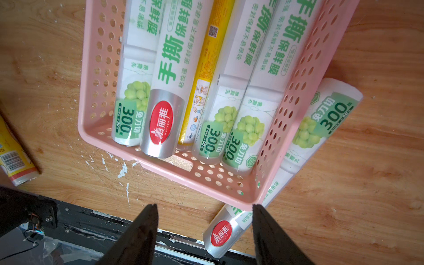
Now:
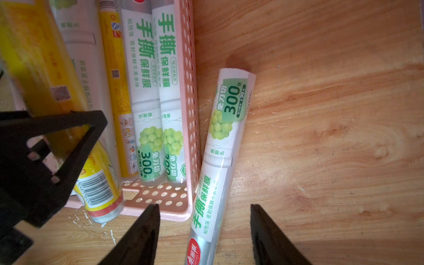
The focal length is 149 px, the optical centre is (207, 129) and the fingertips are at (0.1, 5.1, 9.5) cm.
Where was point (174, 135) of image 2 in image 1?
[256, 125]
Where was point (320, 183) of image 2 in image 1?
[352, 211]
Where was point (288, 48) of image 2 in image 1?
[392, 83]
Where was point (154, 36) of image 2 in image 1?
[279, 9]
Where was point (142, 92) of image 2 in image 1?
[240, 67]
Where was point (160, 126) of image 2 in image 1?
[238, 108]
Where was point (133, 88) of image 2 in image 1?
[231, 59]
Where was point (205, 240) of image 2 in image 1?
[239, 226]
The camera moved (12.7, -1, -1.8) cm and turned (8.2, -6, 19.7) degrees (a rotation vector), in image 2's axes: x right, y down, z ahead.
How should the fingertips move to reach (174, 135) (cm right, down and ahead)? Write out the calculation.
Same point in image 1: (256, 125)
Lens distortion: small
Corrected for the turn = (256, 125) rotated by (-8.2, 6, -19.7) degrees = (273, 127)
Parallax in x = 273 - 174 = 99 px
Pixels from centre = 273 - 207 = 66 px
Depth = (focal length * move right - pixels from centre * move ahead) / parallax = (149 * 12.7 - 66 * (-1.8)) / 99 = (1892.3 - (-118.8)) / 99 = 2011.1 / 99 = 20.3 cm
Right of the camera = (x - centre x) * depth / focal length = (174 - 207) * 20.3 / 149 = -4.5 cm
Down from the camera = (y - centre y) * depth / focal length = (135 - 129) * 20.3 / 149 = 0.8 cm
Offset = (right, down, depth) - fingertips = (-4.5, 0.8, 20.3) - (0.1, 5.1, 9.5) = (-4.6, -4.3, 10.8) cm
Would closing now pinch that exact spot? no
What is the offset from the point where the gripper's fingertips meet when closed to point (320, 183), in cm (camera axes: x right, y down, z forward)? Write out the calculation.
Same point in image 1: (352, 211)
Lens distortion: small
Corrected for the turn = (352, 211) rotated by (-8.2, 6, -19.7) degrees = (428, 184)
Parallax in x = 428 - 320 = 108 px
Pixels from centre = 428 - 207 = 221 px
Depth = (focal length * move right - pixels from centre * move ahead) / parallax = (149 * 12.7 - 221 * (-1.8)) / 108 = (1892.3 - (-397.8)) / 108 = 2290.1 / 108 = 21.2 cm
Right of the camera ~ 16.1 cm
Down from the camera ~ 7.1 cm
Offset = (right, down, depth) - fingertips = (16.1, 7.1, 21.2) - (0.1, 5.1, 9.5) = (16.0, 2.0, 11.7) cm
Would closing now pinch that exact spot? no
